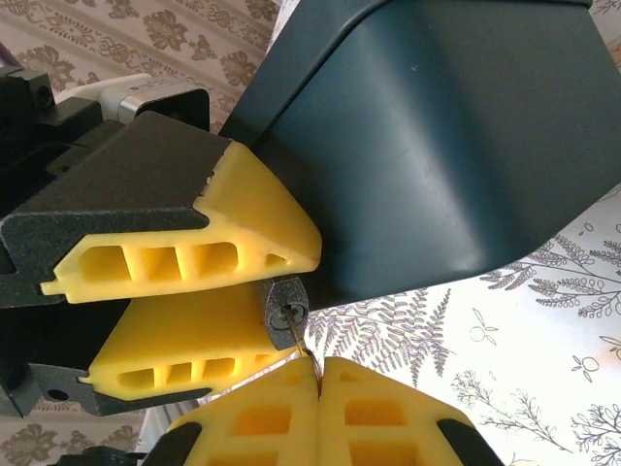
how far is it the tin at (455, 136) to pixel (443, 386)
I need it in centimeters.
My estimate is 17.2 cm.

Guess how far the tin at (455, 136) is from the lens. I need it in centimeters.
It's about 7.7 cm away.

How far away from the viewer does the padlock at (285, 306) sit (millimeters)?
I'd estimate 108 mm.

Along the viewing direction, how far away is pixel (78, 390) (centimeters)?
10.8 cm from the camera.

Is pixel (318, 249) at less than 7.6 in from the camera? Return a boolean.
true

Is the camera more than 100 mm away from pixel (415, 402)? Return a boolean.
false

